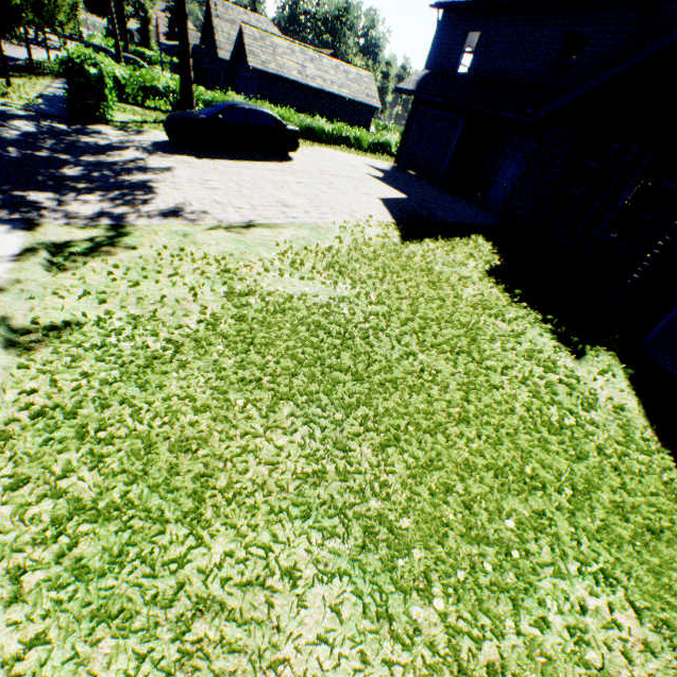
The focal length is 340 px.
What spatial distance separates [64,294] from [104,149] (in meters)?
8.69

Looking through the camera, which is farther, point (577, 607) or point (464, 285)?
point (464, 285)

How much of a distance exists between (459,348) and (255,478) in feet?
12.2

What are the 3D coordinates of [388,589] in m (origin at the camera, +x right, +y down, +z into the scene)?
(0.41, 2.07, 2.80)

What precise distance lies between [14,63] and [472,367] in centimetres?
3174

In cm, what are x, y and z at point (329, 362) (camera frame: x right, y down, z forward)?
(-11, 33, 462)

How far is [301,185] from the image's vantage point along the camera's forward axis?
11.2 meters

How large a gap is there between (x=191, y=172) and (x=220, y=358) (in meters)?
8.42

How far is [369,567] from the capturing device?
2.90 meters

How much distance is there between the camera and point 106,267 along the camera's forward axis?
5606mm

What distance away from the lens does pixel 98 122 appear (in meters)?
13.4

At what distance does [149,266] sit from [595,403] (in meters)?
7.41

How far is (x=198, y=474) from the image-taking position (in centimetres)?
317

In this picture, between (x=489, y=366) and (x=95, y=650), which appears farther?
(x=489, y=366)

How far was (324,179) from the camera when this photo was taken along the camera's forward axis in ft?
40.7

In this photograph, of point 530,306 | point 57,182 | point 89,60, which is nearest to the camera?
point 530,306

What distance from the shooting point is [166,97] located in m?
20.2

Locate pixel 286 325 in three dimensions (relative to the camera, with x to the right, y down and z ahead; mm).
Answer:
(-773, -190, 5058)

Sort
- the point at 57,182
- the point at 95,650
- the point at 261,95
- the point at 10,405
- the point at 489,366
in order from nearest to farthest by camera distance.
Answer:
the point at 95,650 < the point at 10,405 < the point at 489,366 < the point at 57,182 < the point at 261,95

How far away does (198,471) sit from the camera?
3198mm

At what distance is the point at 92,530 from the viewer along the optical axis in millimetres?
2634

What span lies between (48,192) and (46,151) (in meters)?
3.37

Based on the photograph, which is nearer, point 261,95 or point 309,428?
point 309,428
